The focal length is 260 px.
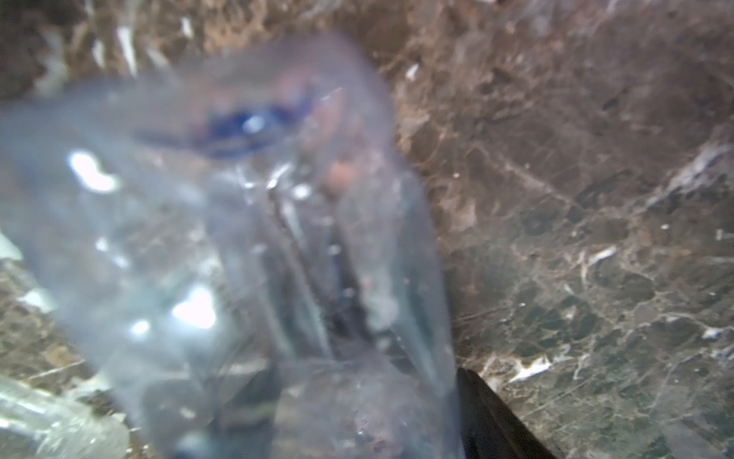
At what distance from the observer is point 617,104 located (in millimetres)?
77

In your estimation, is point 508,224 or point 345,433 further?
point 345,433

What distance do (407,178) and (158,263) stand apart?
0.245 feet

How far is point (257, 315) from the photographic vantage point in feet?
0.275

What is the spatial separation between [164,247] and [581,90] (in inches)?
4.94

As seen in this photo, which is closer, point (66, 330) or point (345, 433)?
point (66, 330)

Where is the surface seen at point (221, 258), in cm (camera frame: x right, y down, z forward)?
(-4.2, 0.6, 7.5)

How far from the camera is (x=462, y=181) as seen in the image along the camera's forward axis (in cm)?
7.9

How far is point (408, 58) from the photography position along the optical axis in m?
0.065

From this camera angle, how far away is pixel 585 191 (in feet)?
0.285

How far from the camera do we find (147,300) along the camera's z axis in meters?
0.076

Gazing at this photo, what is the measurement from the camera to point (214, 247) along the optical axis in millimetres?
74

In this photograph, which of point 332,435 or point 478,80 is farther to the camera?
point 332,435

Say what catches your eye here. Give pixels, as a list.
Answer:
- clear bottle (237, 239)

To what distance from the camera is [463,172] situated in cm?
7.8

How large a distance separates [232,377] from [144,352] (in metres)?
0.028

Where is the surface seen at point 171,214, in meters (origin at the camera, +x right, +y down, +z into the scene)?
(-0.052, -0.006, 0.069)
